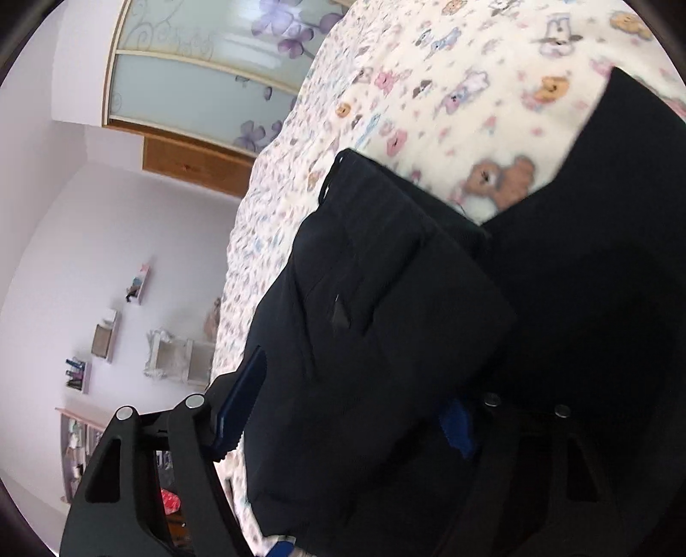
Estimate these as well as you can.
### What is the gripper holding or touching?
Black fabric

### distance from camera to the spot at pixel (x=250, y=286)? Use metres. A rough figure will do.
0.6

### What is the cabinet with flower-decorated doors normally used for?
It is used for storing clothes or other belongings.

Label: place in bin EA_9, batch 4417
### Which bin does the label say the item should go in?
Bin EA_9

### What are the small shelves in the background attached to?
The small shelves are attached to the wall.

